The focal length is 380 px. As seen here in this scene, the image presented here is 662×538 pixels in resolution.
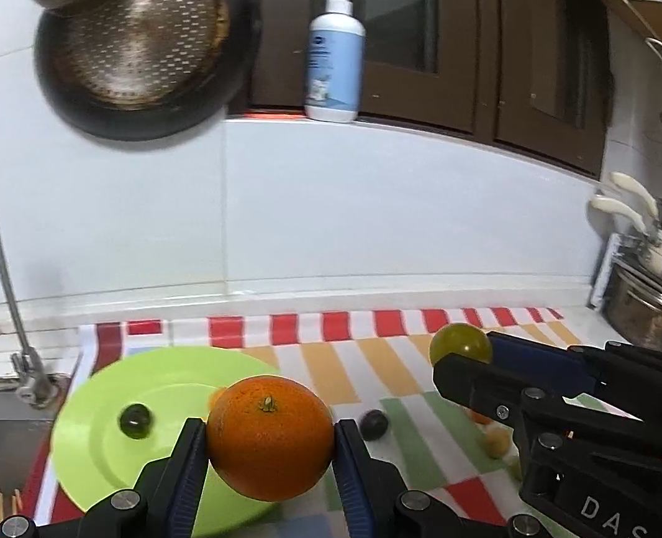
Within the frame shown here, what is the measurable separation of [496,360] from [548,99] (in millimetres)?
635

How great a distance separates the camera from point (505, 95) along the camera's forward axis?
0.533 meters

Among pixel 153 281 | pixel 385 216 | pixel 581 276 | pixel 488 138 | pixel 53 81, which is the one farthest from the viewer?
pixel 581 276

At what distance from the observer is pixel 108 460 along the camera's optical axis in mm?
235

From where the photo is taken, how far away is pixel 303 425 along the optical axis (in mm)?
103

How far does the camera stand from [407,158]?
452mm

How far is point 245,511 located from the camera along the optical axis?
0.209 metres

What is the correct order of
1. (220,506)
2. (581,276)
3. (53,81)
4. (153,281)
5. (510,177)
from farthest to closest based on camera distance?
(581,276)
(510,177)
(153,281)
(53,81)
(220,506)

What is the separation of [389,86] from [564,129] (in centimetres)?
38.9

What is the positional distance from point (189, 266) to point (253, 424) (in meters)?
0.349

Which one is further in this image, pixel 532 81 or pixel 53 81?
pixel 532 81

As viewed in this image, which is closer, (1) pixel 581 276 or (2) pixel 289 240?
(2) pixel 289 240

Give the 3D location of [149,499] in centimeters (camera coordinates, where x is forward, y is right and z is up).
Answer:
(6.7, -4.0, -5.1)

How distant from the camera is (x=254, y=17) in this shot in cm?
32.1

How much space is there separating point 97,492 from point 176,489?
204mm

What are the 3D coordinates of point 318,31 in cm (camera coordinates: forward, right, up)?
(37.5, -0.3, 27.1)

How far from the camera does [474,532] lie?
0.067 metres

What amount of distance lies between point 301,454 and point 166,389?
0.277 meters

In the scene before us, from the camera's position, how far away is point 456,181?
0.487 metres

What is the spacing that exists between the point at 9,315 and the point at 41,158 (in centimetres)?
19.9

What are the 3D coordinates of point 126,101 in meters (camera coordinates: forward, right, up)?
(0.292, -0.177, 0.163)

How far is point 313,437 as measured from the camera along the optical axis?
102 millimetres

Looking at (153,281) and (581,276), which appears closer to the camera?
(153,281)
